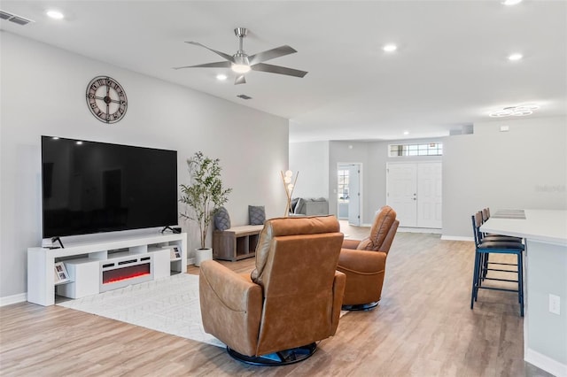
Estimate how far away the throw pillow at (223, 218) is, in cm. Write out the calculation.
Opposite edges: (222, 206), (222, 230)
Real size ≈ 40.9 cm
Size in the image = 230 - 206 = 24 px
Focal length ≈ 390 px
Distance = focal length * real size / size in the image = 390 * 40.9 / 24 = 664.6 cm
